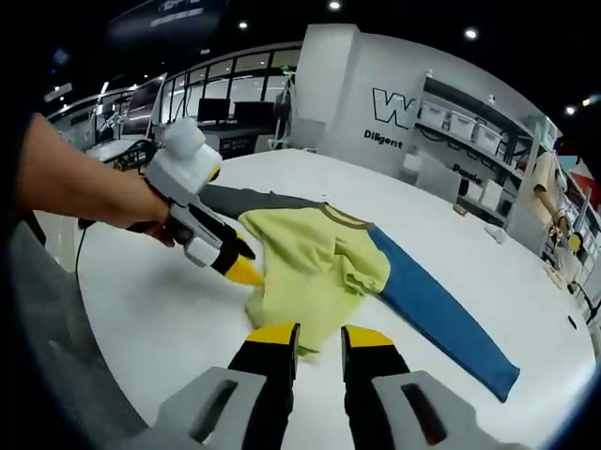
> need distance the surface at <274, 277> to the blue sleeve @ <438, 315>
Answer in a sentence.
The surface at <274, 277> and the blue sleeve @ <438, 315> are 251 mm apart.
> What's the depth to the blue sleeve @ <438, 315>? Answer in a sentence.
Looking through the camera, the blue sleeve @ <438, 315> is about 244 mm away.
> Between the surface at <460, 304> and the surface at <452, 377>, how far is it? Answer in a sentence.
Taking depth into account, the surface at <452, 377> and the surface at <460, 304> are 154 mm apart.
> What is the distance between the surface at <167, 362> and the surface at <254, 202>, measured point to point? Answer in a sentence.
The surface at <167, 362> and the surface at <254, 202> sit about 364 mm from each other.
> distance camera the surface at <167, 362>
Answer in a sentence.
From where the picture was taken, the surface at <167, 362> is about 129 mm away.
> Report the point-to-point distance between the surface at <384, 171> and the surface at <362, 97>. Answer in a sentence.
A straight line from the surface at <384, 171> to the surface at <362, 97> would be 1068 mm long.
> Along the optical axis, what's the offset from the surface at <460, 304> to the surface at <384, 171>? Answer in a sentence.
Along the optical axis, the surface at <384, 171> is offset behind the surface at <460, 304> by 2173 mm.
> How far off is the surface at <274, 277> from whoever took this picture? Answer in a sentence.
The scene depth at the surface at <274, 277> is 243 mm.
